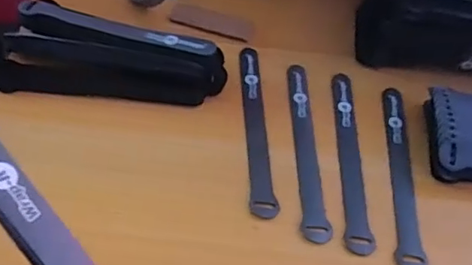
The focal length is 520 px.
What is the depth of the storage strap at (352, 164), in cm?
48.3
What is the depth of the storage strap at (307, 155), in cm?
48.6
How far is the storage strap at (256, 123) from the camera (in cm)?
49.6
